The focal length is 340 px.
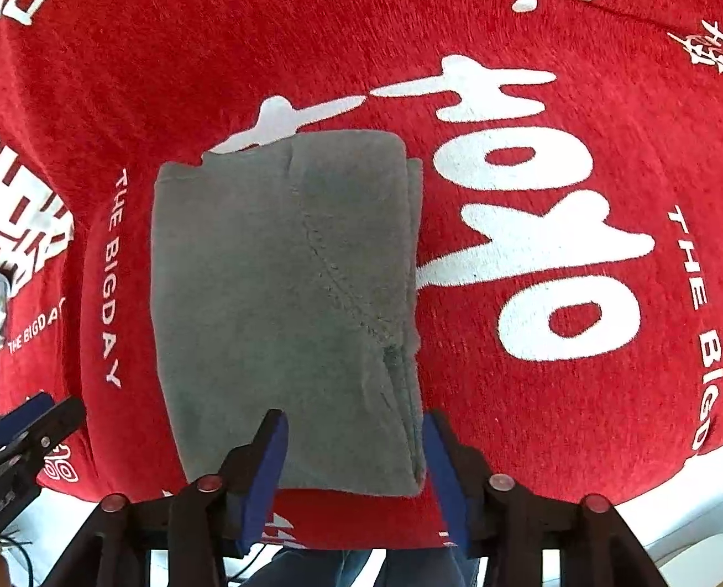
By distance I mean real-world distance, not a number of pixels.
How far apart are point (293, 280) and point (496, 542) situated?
0.182 meters

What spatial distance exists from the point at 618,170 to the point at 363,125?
22.7 cm

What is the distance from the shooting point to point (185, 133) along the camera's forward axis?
1.073 ft

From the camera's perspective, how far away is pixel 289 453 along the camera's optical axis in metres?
0.199

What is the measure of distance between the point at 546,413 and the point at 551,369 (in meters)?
0.032

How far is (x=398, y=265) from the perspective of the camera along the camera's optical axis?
20.0cm

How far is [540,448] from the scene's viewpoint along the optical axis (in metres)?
0.203

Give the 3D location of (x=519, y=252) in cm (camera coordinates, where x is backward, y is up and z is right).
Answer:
(-22.3, 3.2, 11.2)

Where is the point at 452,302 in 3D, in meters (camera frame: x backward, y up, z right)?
(-0.228, -0.006, 0.063)

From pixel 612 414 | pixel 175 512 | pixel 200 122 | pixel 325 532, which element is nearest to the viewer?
pixel 175 512

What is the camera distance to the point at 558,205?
0.729 ft

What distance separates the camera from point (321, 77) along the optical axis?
0.963 ft

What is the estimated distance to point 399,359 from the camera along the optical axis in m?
0.192

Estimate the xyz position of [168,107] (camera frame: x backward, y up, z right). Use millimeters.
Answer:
(-294, 213, -209)

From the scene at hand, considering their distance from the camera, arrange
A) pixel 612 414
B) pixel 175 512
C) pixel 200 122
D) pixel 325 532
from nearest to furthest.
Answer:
pixel 175 512 → pixel 612 414 → pixel 325 532 → pixel 200 122

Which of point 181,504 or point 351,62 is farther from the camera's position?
point 351,62

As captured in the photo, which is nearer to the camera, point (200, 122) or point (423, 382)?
point (423, 382)

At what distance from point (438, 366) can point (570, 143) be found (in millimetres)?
219

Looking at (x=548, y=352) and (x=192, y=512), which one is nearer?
(x=192, y=512)

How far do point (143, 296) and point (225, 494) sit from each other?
315 millimetres

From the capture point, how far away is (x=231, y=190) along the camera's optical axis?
0.810ft

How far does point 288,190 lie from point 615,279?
0.814 feet

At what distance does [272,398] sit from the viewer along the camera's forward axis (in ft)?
0.666
